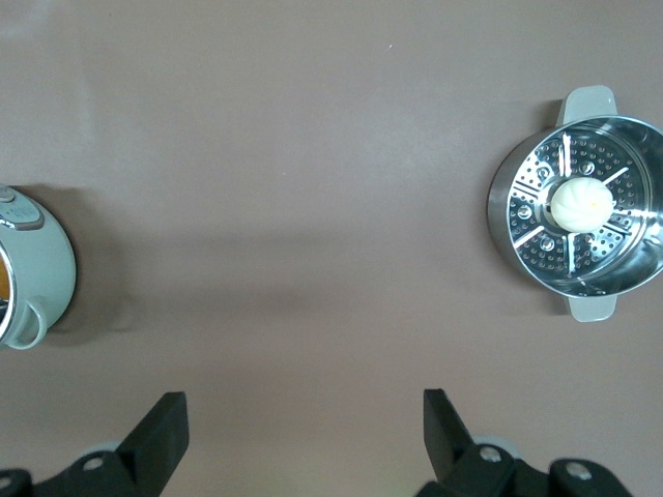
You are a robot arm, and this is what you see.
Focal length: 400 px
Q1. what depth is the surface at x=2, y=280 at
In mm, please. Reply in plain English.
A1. Along the camera's viewing axis, the surface at x=2, y=280 is 551 mm out.

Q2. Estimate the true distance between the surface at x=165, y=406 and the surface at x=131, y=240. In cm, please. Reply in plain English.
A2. Straight-line distance, the surface at x=165, y=406 to the surface at x=131, y=240: 56 cm.

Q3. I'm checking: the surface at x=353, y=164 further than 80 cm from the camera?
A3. no

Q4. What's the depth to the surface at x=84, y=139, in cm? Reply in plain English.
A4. Along the camera's viewing axis, the surface at x=84, y=139 is 61 cm out.

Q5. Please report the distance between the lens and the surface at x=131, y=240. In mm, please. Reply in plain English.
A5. The surface at x=131, y=240 sits 630 mm from the camera.

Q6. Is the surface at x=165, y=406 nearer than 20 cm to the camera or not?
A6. yes

